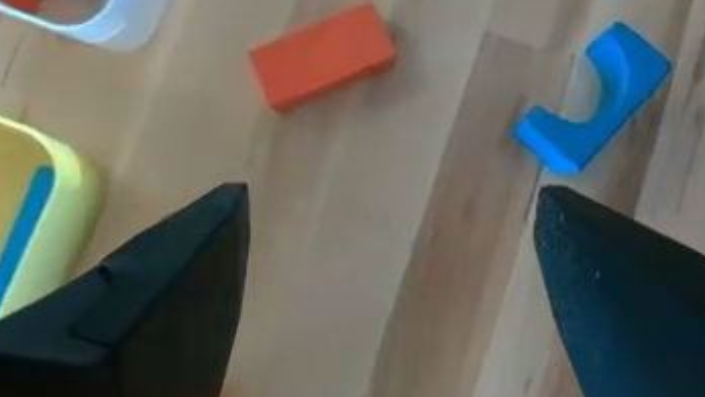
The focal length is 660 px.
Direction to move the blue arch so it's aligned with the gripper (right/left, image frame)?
left

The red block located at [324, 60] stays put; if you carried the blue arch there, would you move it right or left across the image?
left

